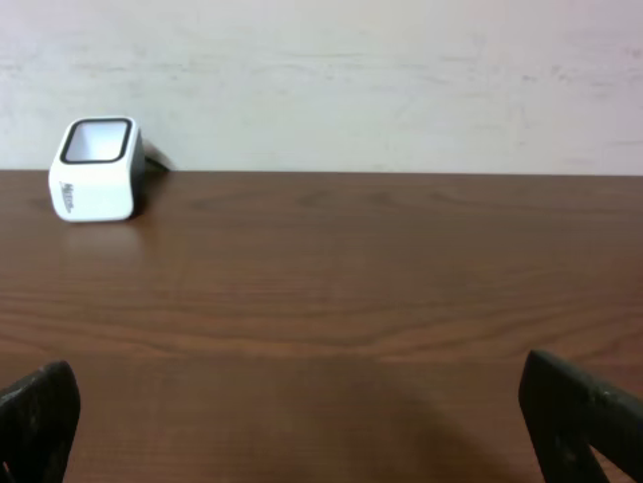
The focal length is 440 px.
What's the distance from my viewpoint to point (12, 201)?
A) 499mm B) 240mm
A) 499mm
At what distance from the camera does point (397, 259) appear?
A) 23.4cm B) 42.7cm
B) 42.7cm
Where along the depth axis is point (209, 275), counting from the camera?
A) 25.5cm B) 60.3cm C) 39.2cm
C) 39.2cm
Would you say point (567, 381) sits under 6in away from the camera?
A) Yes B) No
A) Yes
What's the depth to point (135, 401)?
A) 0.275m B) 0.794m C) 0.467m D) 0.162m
A) 0.275m
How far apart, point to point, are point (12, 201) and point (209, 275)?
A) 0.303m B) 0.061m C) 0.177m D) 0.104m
A) 0.303m
